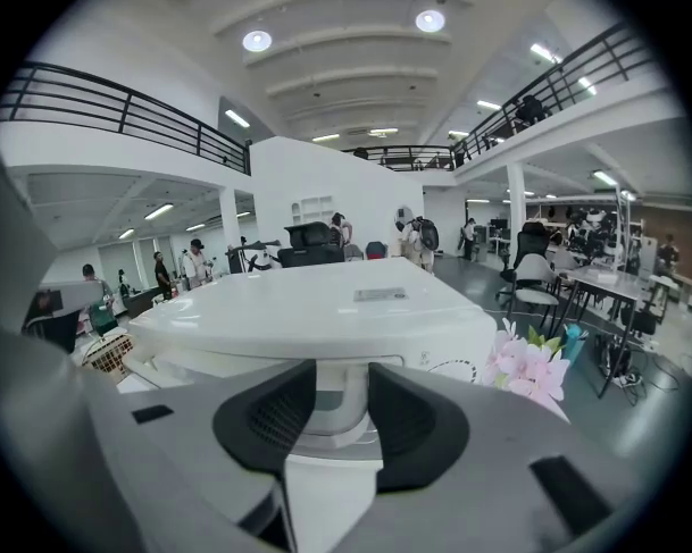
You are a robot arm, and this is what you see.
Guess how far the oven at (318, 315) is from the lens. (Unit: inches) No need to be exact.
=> I'd say 5 in.
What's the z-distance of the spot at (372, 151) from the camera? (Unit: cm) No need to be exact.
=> Close to 509 cm.
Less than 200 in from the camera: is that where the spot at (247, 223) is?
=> Nope
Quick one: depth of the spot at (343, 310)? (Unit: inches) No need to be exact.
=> Maybe 6 in.
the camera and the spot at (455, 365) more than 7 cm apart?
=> Yep
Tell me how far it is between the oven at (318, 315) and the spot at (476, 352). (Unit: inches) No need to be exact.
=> Somewhere around 5 in.
